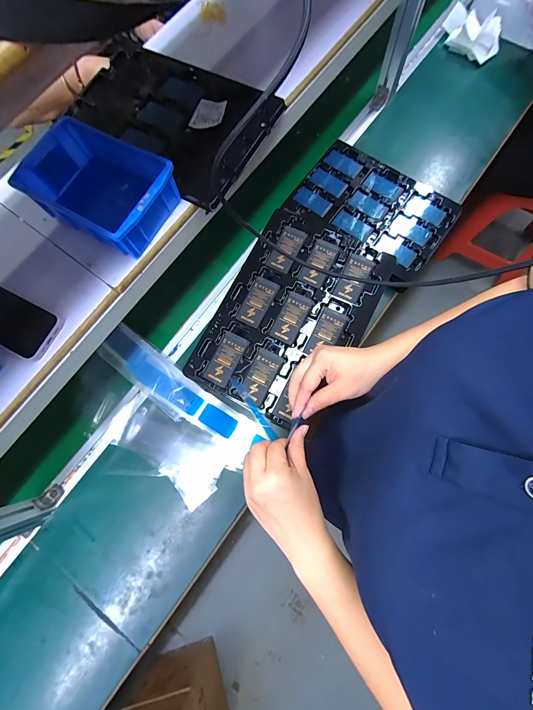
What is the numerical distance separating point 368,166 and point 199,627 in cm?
154.5

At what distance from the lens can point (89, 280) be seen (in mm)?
423

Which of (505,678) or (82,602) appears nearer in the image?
(505,678)

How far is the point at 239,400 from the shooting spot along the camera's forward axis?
1.453 feet

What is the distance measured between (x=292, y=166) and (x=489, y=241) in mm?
1136

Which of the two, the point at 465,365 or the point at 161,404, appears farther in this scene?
the point at 161,404

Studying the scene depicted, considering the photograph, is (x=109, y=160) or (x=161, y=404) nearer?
(x=109, y=160)

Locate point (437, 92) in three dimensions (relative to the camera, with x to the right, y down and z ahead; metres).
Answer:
(0.427, -0.658, 0.734)

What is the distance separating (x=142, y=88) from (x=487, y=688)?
2.524 ft

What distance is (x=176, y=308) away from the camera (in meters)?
0.660

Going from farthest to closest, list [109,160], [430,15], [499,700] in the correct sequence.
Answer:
[430,15] > [109,160] > [499,700]

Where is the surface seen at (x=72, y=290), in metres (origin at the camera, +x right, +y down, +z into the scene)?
(-0.276, -0.091, 0.418)

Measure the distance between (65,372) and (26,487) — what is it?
244 millimetres

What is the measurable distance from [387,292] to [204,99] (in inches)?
19.02

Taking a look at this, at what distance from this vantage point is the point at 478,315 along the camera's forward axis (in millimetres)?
220

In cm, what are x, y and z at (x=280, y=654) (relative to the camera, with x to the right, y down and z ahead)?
(5.9, 121.8, 119.3)

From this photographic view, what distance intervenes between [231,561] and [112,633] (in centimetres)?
73.7

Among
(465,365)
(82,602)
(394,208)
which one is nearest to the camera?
(465,365)

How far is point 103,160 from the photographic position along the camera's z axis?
0.458 metres

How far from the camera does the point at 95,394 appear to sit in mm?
611

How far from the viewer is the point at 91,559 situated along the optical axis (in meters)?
0.541

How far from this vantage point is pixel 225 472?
573 millimetres

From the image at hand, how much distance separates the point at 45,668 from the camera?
1.652 feet
